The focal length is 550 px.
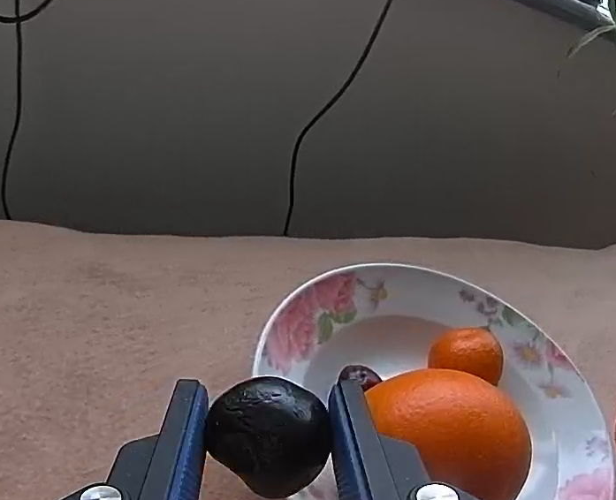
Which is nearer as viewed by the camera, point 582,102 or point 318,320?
point 318,320

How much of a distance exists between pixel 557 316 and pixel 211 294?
0.244 meters

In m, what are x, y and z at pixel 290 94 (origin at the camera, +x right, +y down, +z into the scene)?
(-0.013, -0.126, 0.426)

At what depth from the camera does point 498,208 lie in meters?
0.606

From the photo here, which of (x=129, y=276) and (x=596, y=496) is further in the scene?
(x=129, y=276)

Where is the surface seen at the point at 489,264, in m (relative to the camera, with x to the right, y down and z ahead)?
(0.134, 0.010, 0.385)

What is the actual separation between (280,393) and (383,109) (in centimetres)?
39.1

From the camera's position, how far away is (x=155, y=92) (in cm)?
38.6

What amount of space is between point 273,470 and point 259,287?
188 mm

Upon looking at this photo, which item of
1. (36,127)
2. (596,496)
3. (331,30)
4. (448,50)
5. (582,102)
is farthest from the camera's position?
(582,102)

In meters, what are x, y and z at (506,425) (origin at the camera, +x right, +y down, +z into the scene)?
(0.072, 0.062, 0.179)

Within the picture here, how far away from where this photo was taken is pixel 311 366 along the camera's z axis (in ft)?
0.782

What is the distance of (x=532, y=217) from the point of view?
63.8cm

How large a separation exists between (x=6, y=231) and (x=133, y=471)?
0.226m

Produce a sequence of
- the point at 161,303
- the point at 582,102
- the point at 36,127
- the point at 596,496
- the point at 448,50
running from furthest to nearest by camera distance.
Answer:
1. the point at 582,102
2. the point at 448,50
3. the point at 36,127
4. the point at 161,303
5. the point at 596,496

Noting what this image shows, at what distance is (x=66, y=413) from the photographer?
199 millimetres

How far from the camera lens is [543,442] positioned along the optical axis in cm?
24.3

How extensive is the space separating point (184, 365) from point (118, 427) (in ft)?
0.148

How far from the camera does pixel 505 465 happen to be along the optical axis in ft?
0.565

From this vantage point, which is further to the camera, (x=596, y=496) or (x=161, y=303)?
(x=161, y=303)

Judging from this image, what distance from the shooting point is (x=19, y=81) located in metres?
0.339

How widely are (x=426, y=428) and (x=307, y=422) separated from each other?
0.243 feet

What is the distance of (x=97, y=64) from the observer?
357 mm
